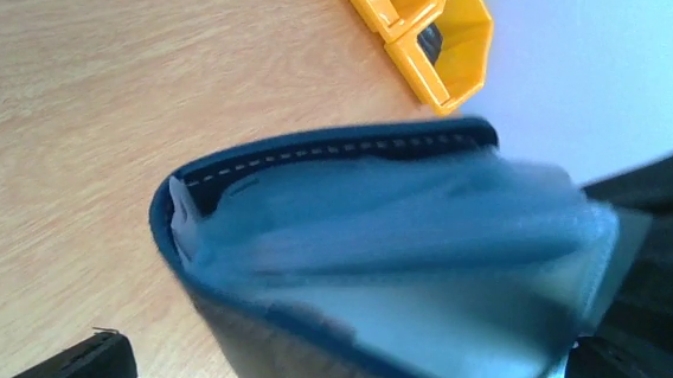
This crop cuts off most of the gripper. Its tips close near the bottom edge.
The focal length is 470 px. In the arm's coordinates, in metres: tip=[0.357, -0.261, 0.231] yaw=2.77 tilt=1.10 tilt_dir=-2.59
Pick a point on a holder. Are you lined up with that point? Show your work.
Holder: at (373, 271)
Where the gripper would land if lowered vertically: (17, 353)
Gap right in the picture ≈ -0.022 m (as if seen from straight overhead; perspective puts the point's pixel right of the landing spot)
Gap up in the picture ≈ 0.012 m
Picture right, in the arm's axes = (cos(yaw), sin(yaw)) = (cos(2.77), sin(2.77)) = (-0.932, 0.363)
Picture up, in the arm's axes = (-sin(yaw), cos(yaw)) = (-0.363, -0.932)
Move = gap right × picture right + gap up × picture up = -0.022 × (-0.932, 0.363) + 0.012 × (-0.363, -0.932) = (0.016, -0.019) m
New position = tip + move = (0.357, -0.261) + (0.016, -0.019) = (0.373, -0.280) m
Distance to move = √(0.016² + (-0.019)²) = 0.025 m
Lined up (within 0.02 m)? 0.025 ≥ 0.02, so no
